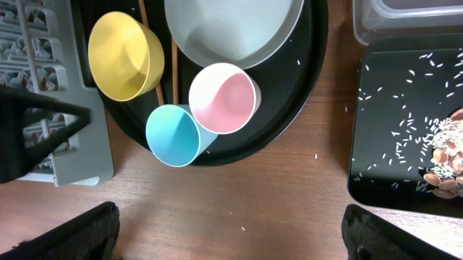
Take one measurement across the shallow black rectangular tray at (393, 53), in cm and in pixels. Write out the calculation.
True size ≈ 19.4 cm
Opposite edges: (405, 37), (405, 209)
Apparent size = 209 - 37 = 172 px
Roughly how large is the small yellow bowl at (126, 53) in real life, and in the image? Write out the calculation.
True size ≈ 12.3 cm
Opposite edges: (104, 15), (143, 93)
Apparent size = √((143 - 104)² + (93 - 15)²) = 87 px
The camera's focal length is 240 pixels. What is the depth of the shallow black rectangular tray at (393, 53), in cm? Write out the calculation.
Distance from the camera = focal length × true size / apparent size = 240 × 19.4 / 172 = 27.1 cm
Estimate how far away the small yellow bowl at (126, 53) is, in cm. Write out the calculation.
Distance from the camera = focal length × true size / apparent size = 240 × 12.3 / 87 = 33.9 cm
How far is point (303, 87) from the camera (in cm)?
29.9
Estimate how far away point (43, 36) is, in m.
0.330
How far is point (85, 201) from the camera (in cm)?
47.9
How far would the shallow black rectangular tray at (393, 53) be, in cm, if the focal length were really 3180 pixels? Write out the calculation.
Distance from the camera = focal length × true size / apparent size = 3180 × 19.4 / 172 = 358.7 cm
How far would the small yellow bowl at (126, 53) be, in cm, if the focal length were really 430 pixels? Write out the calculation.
Distance from the camera = focal length × true size / apparent size = 430 × 12.3 / 87 = 60.8 cm
